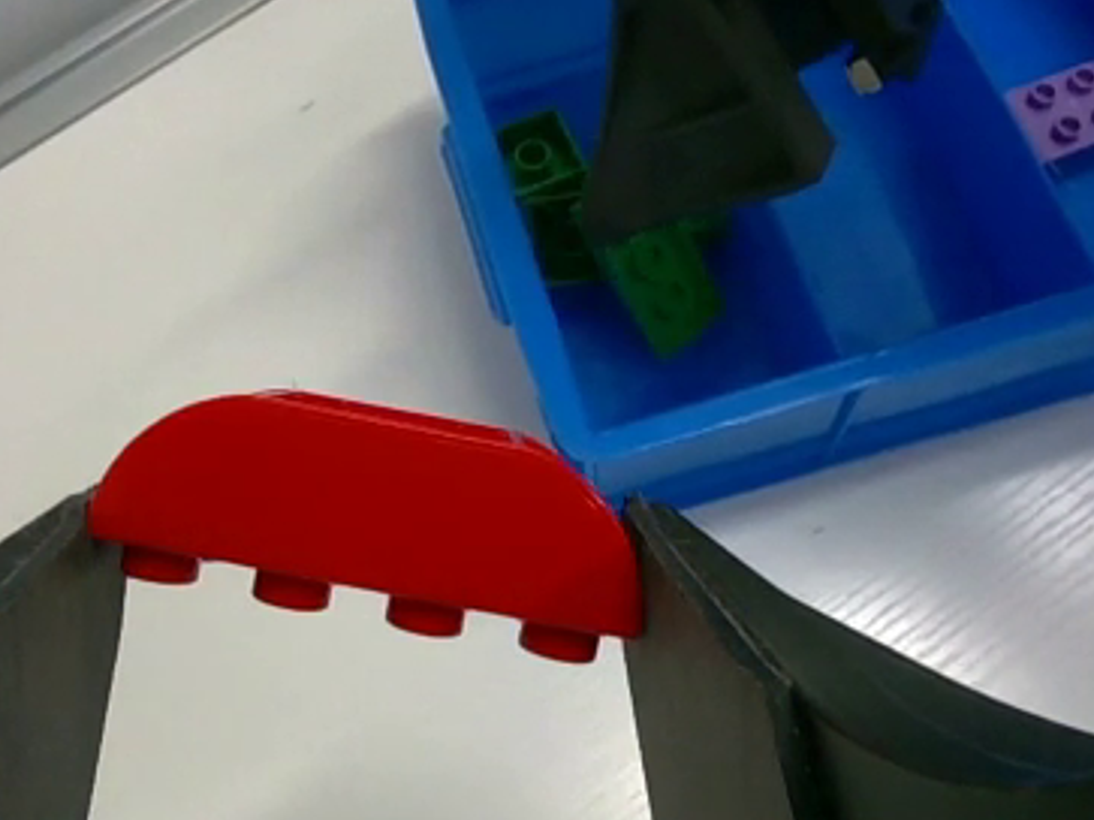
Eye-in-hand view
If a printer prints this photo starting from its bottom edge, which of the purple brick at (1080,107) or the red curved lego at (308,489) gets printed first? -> the red curved lego
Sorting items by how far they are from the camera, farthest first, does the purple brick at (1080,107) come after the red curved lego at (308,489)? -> no
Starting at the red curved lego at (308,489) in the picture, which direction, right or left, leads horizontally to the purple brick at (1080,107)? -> right
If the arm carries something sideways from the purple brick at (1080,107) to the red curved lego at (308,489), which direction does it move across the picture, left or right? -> left
